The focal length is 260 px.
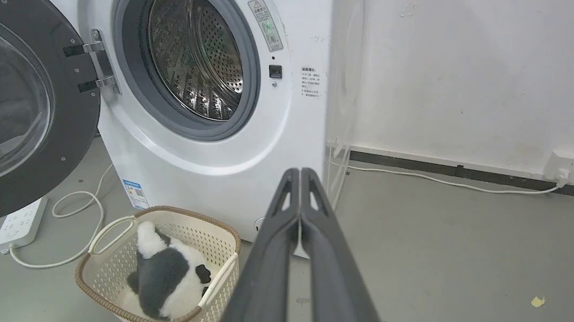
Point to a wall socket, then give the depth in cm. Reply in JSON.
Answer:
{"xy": [566, 163], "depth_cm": 75.7}

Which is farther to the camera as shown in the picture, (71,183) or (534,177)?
(71,183)

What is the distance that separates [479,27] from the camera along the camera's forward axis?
70.5 centimetres

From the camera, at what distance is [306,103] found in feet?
1.438

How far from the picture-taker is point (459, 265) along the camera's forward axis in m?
0.652

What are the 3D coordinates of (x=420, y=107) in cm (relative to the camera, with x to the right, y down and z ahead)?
(45.4, -18.3, 87.4)

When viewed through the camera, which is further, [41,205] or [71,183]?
[71,183]

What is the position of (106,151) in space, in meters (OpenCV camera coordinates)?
(-0.826, -0.043, 1.209)

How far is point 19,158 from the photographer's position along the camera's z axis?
0.460 m

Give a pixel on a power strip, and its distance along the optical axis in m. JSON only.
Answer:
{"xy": [19, 224], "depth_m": 0.796}

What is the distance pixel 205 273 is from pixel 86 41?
558 millimetres

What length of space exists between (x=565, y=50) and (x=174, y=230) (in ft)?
3.745

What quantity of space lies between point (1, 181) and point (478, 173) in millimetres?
1296

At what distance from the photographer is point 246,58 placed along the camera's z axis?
451 mm

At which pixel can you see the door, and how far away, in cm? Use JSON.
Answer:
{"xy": [12, 99], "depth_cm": 45.1}

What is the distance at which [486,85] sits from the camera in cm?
77.2

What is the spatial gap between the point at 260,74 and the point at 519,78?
780 millimetres

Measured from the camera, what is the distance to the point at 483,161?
2.904ft

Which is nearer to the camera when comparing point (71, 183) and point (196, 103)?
point (196, 103)

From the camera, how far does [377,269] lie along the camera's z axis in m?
0.657
